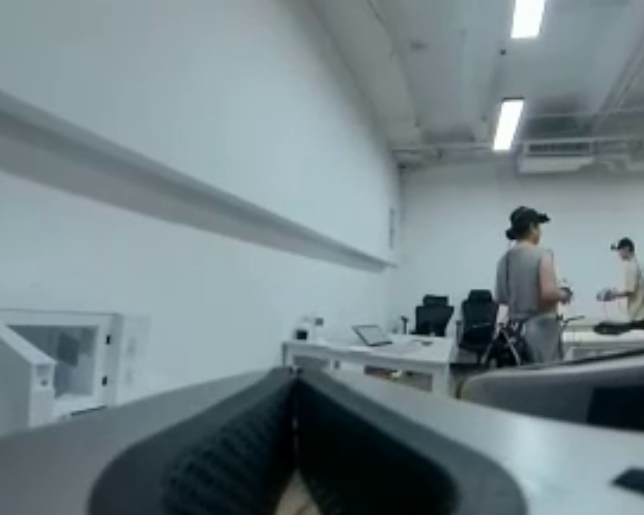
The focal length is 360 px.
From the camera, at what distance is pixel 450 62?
2.896m

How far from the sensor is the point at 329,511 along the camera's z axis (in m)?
0.097

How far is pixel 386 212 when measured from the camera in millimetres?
4250

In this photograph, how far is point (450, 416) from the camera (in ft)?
0.273

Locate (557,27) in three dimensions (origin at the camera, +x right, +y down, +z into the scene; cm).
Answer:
(198.8, -180.9, 229.0)

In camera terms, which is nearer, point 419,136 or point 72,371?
point 72,371

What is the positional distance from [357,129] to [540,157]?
267.3 centimetres

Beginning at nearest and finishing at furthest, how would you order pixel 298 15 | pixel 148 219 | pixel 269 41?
pixel 148 219 → pixel 269 41 → pixel 298 15

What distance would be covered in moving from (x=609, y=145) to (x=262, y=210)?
4812 mm

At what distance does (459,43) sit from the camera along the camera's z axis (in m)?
2.631

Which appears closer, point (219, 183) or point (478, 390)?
point (478, 390)

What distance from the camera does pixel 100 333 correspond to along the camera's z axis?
782 millimetres

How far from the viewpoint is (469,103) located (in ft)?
11.760

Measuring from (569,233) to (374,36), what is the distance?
3824 millimetres

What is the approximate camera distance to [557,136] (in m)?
3.953

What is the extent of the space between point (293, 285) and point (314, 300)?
14.61 inches

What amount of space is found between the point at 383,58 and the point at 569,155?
2960 millimetres

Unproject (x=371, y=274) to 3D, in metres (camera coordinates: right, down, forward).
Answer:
(0.572, 0.197, 4.141)

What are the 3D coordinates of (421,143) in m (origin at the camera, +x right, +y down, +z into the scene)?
(1.320, -1.460, 4.435)

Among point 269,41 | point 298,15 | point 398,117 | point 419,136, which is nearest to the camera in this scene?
point 269,41

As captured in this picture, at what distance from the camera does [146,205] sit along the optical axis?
1230mm

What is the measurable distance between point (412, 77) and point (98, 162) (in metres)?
3.064

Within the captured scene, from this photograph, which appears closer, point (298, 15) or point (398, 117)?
point (298, 15)
